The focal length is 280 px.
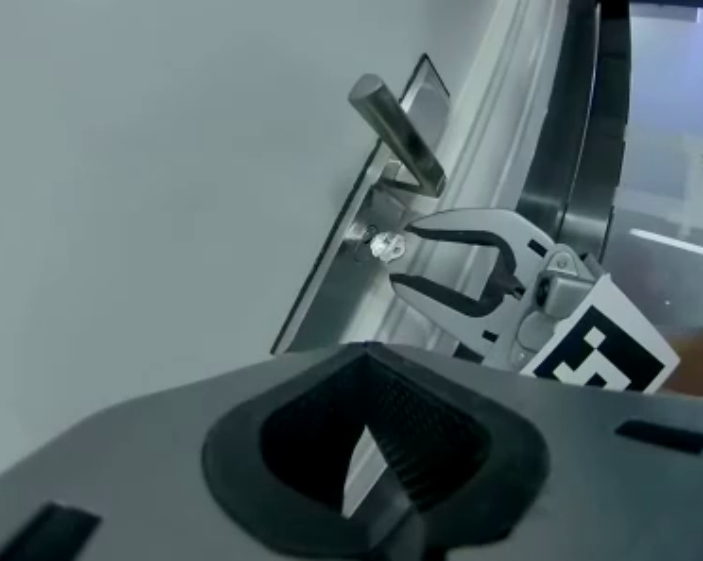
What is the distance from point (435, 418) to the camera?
81 millimetres

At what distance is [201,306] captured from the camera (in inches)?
7.98

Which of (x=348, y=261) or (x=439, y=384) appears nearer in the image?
(x=439, y=384)

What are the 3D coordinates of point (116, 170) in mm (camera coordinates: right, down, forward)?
(-136, -55, 128)

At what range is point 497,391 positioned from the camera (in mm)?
79

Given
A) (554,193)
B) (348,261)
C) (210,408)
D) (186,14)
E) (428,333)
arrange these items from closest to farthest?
(210,408) → (186,14) → (348,261) → (428,333) → (554,193)

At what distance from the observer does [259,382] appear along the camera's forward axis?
0.09 m

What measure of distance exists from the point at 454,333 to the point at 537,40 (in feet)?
1.71

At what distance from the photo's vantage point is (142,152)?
13.3cm

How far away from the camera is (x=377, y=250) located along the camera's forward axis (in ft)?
0.89

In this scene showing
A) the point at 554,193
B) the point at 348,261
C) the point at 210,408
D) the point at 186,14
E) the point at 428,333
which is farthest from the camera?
the point at 554,193

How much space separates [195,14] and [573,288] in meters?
0.28

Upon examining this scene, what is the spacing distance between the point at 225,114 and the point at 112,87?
70 mm

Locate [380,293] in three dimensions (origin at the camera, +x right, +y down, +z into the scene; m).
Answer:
(0.032, 0.015, 0.313)

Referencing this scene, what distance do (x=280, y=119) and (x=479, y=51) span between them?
33.1 centimetres

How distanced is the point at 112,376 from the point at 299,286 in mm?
166

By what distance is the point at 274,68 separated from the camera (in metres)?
0.16

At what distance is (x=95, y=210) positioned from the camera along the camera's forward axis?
5.12 inches

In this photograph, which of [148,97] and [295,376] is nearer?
[295,376]

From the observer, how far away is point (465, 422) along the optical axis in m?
0.07

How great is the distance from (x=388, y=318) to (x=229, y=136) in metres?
0.24

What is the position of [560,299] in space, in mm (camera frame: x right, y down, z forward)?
(121, 16, 148)

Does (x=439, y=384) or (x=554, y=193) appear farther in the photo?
(x=554, y=193)
